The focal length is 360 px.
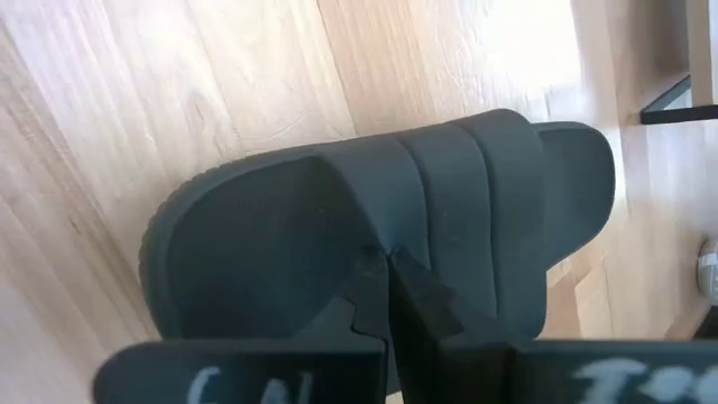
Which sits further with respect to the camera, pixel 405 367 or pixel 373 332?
pixel 405 367

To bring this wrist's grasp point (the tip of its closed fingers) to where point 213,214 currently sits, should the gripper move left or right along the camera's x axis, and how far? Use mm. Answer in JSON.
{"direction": "left", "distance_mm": 55}

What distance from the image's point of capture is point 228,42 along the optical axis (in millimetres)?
129

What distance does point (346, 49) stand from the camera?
0.505 feet

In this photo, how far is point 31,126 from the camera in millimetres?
103

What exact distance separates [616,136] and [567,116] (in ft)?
0.24

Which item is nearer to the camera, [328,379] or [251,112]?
[328,379]

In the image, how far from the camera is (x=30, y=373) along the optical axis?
0.351ft

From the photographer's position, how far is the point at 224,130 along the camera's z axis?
13.0cm

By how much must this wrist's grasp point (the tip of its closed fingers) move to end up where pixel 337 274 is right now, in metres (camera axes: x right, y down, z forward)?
(-0.017, 0.005, 0.010)

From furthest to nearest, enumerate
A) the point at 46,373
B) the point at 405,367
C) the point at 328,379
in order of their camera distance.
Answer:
the point at 46,373 > the point at 405,367 > the point at 328,379

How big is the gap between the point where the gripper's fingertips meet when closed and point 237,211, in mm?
51

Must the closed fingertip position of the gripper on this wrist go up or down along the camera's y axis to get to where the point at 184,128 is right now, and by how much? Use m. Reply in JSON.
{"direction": "up", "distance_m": 0.043}

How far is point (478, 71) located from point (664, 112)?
21.3cm

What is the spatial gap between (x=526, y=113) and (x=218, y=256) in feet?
0.64

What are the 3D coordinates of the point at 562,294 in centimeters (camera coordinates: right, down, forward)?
(14.6, 6.6, 25.9)

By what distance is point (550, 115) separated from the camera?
23.5 cm

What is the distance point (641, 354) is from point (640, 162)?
1.159ft

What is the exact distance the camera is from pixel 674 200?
36.0cm

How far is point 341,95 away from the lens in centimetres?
15.4

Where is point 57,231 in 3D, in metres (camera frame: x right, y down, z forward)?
(-0.089, 0.009, 0.108)

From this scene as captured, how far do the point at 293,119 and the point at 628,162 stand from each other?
0.970 feet

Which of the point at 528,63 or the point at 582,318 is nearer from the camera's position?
the point at 528,63

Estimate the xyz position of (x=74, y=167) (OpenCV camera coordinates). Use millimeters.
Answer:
(-85, -10, 109)

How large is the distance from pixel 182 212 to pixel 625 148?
0.33 m

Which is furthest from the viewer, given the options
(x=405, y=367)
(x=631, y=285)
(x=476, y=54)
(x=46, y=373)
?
(x=631, y=285)

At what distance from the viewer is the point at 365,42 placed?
15.9 cm
